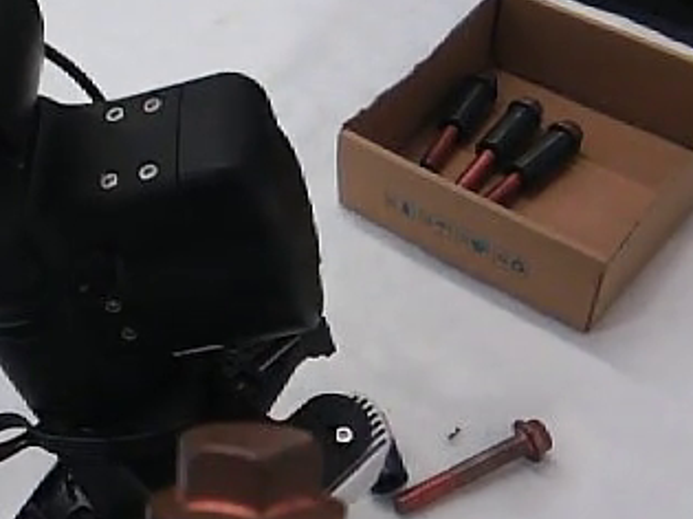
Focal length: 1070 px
**Question:** the box located at [491, 247] broader than 400 mm
A: Yes B: No
**Answer:** B

**Question:** How far into the scene is the loose bolt located at [474, 465], counting from the camera?
A: 230 mm B: 463 mm
**Answer:** B

